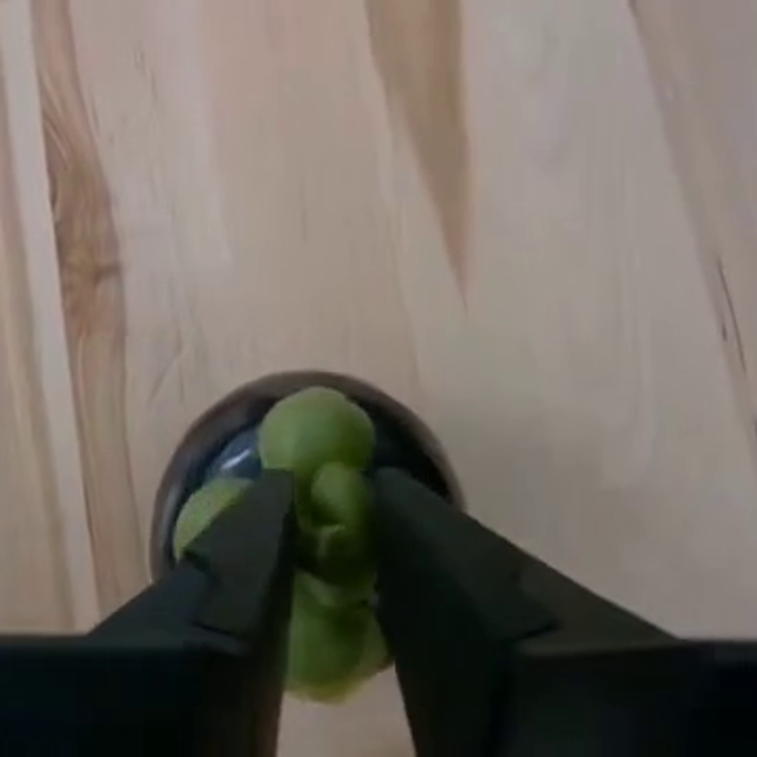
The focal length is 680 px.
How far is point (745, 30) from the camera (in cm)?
20.9
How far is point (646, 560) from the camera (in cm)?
17.8
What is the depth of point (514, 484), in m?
0.18
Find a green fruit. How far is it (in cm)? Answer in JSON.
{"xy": [316, 430], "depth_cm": 10.3}
